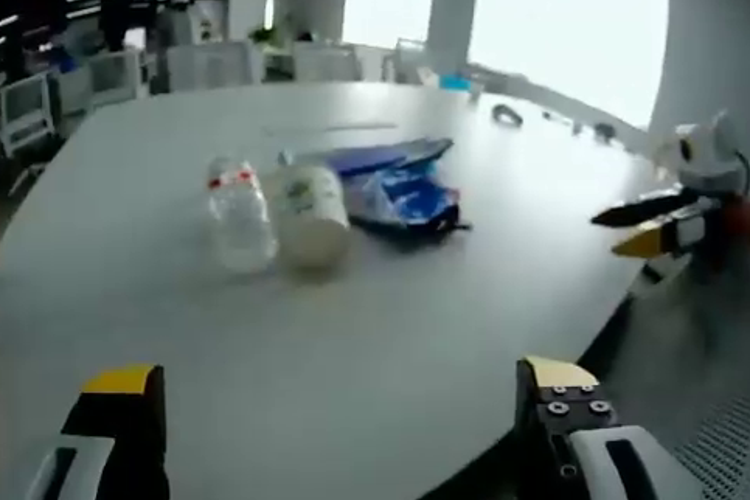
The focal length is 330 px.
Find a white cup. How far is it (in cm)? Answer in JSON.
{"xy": [308, 197], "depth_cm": 27.1}
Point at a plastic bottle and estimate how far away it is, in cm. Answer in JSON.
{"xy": [246, 241], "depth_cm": 26.2}
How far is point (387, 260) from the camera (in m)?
0.301
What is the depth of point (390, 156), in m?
0.413
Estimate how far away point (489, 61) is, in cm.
236.4
